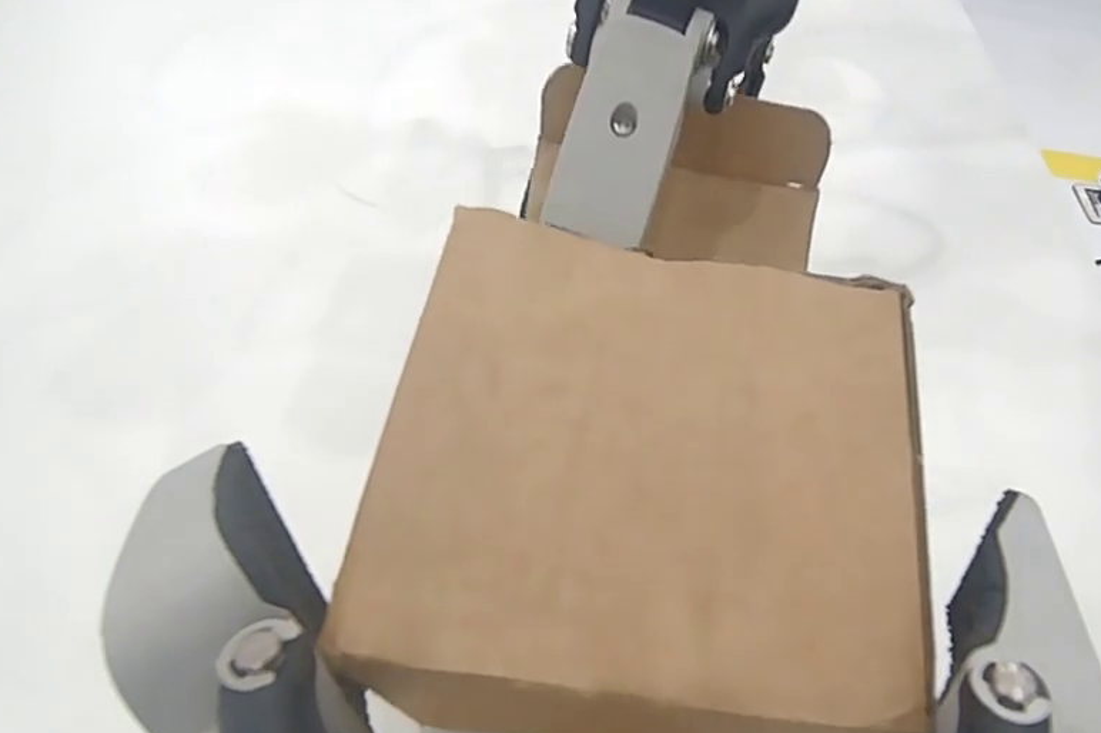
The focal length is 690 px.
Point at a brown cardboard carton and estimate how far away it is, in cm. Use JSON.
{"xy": [639, 514], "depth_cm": 9.5}
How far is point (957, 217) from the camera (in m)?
0.290
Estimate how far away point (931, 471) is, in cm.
21.3
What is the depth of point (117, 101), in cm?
26.5
